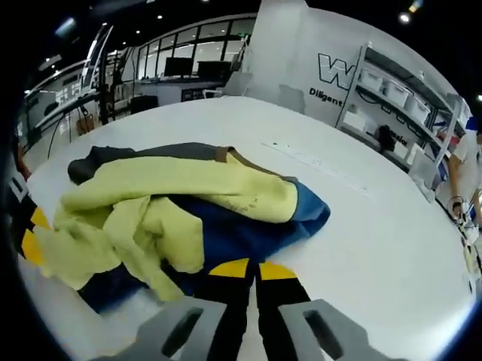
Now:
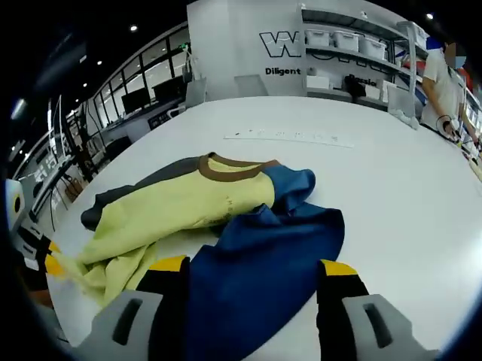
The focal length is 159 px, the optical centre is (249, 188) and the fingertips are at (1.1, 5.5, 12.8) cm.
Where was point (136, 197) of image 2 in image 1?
[137, 164]
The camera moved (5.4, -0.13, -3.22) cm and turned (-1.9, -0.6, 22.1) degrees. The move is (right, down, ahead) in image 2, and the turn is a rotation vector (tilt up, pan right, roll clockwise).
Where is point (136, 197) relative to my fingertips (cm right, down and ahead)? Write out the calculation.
In image 1: (137, 164)
Lens distortion: too large to triangulate
Depth ≈ 22.1 cm
Right of the camera ≈ -19.3 cm
Down from the camera ≈ 1.5 cm
From the fingertips = (right, down, depth) − fingertips = (-19.3, 1.5, 22.1) − (1.1, 5.5, 12.8) = (-20.4, -4.0, 9.3) cm
Would closing now pinch that exact spot? no
